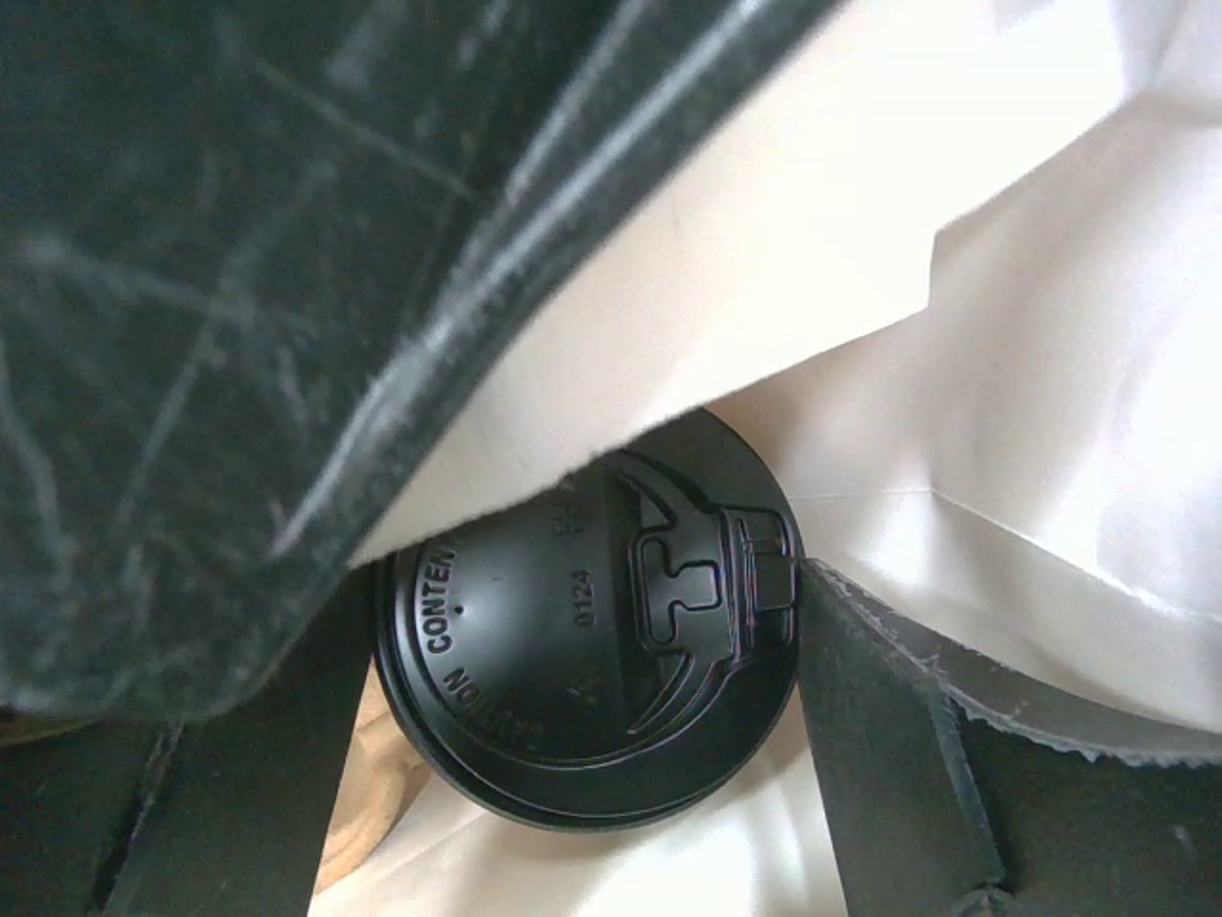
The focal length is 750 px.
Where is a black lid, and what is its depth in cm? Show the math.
Position in the image: (587, 648)
Opposite edges: (415, 740), (800, 555)
Span in the image = √((800 − 415)² + (740 − 555)²) = 427 px
Real span ≈ 7.9 cm
Distance = focal length × real span ÷ span in the image = 750 × 7.9 ÷ 427 = 13.9 cm
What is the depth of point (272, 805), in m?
0.102
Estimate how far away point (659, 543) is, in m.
0.143
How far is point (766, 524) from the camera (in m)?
0.145
